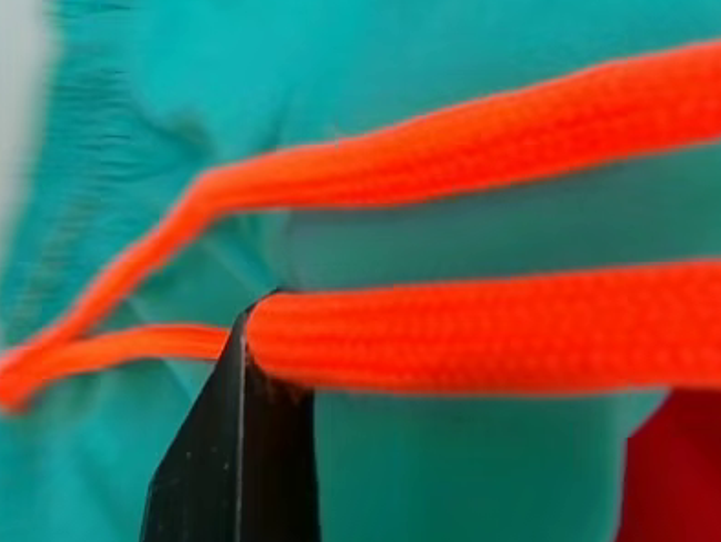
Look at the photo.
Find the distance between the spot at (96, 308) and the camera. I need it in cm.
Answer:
About 12.7cm
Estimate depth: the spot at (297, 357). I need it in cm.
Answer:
About 6.8cm
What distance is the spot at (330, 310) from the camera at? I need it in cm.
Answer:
About 6.8cm
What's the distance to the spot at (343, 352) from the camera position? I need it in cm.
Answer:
About 6.6cm
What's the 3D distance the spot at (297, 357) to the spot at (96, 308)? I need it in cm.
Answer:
About 7.2cm
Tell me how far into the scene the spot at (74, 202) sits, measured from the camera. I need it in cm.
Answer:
About 15.1cm
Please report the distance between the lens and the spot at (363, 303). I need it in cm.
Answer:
About 6.7cm
